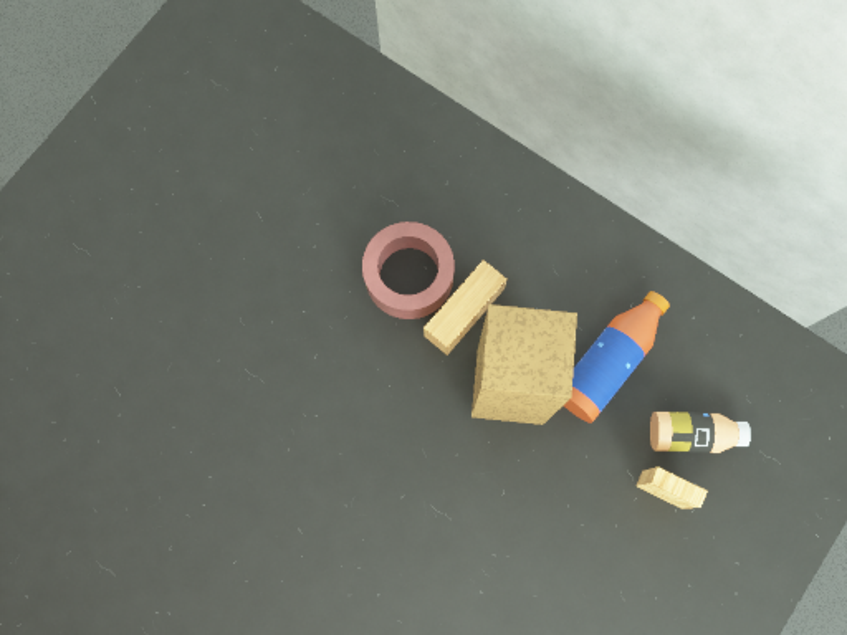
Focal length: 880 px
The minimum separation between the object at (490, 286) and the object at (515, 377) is 25 mm.
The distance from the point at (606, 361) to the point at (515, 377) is 223 mm.
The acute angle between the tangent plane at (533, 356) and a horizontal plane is 0 deg.
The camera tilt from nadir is 13 deg.
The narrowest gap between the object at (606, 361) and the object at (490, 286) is 131 mm.
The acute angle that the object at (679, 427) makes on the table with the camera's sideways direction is 2 deg.
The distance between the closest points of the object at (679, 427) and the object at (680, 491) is 25 mm.
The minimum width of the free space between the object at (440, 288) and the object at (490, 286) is 9 mm.
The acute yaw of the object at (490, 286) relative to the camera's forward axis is 44 deg.
